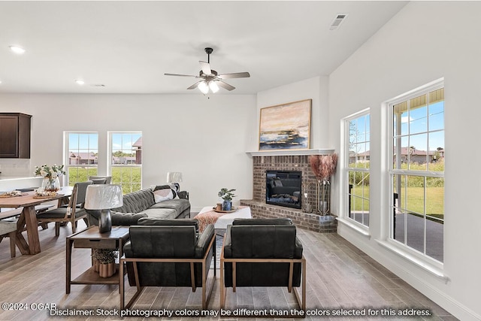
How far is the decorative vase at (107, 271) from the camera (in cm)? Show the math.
Edges: (98, 270), (115, 270)
True size ~ 18.3 cm
Apparent size = 115 - 98 = 17 px
Focal length ~ 250 px
Depth = focal length * true size / apparent size = 250 * 18.3 / 17 = 269.1 cm
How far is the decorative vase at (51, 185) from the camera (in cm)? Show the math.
Edges: (41, 184), (59, 184)
True size ~ 30.7 cm
Apparent size = 59 - 41 = 18 px
Depth = focal length * true size / apparent size = 250 * 30.7 / 18 = 426.4 cm
